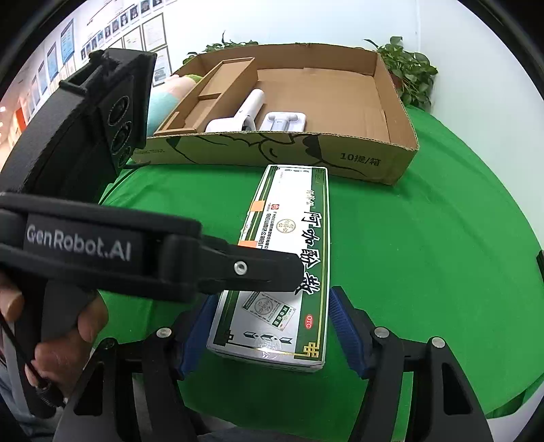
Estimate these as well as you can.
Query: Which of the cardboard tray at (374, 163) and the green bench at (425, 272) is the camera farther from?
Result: The cardboard tray
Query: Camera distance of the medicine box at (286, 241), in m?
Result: 0.131 m
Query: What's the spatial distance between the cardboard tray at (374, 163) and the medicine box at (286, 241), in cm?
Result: 14.5 cm
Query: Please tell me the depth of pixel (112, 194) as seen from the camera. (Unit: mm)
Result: 268 mm
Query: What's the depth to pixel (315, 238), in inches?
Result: 5.1 in
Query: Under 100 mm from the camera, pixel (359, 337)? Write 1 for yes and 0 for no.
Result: 1
